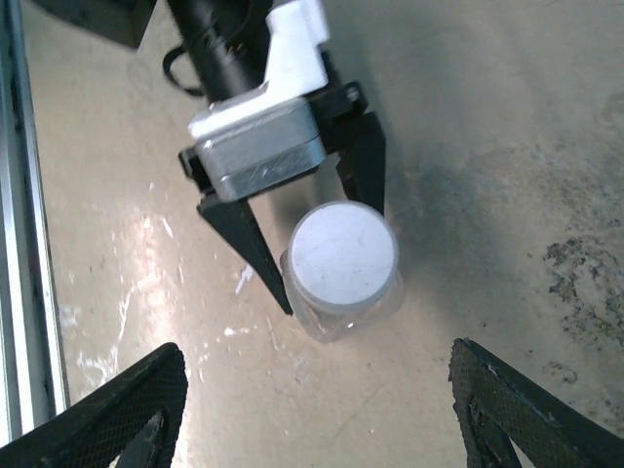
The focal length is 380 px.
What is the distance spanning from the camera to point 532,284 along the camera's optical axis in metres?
0.286

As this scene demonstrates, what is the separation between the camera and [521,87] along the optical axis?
1.064 feet

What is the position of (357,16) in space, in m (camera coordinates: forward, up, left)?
(0.349, 0.198, -0.042)

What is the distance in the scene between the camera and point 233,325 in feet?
0.946

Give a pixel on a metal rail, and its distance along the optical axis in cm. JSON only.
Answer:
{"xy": [19, 244], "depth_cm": 31.5}

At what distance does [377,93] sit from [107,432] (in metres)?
0.321

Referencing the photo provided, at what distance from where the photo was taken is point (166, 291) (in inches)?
11.69

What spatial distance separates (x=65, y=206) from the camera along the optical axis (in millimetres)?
318

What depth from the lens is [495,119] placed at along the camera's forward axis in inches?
12.54

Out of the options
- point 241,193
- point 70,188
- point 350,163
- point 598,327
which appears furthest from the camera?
point 70,188

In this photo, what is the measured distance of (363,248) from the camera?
0.130 m

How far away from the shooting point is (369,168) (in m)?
0.200

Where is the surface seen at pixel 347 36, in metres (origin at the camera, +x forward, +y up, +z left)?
(0.344, 0.177, -0.032)

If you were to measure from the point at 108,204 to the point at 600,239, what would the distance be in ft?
1.290

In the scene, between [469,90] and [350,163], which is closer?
[350,163]

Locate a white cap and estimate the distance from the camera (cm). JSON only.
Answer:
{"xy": [343, 256], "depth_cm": 13.0}

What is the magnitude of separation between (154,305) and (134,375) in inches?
9.41

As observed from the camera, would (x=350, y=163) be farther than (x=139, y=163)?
No

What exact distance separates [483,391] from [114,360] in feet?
0.940
